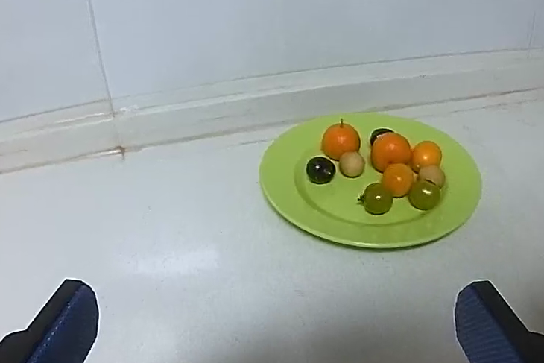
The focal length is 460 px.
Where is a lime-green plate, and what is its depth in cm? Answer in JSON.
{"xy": [329, 211], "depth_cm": 41.1}
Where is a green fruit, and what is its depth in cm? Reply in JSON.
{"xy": [375, 197], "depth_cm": 39.8}
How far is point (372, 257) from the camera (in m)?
0.367
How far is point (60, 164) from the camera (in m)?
0.507
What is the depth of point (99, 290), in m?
0.345
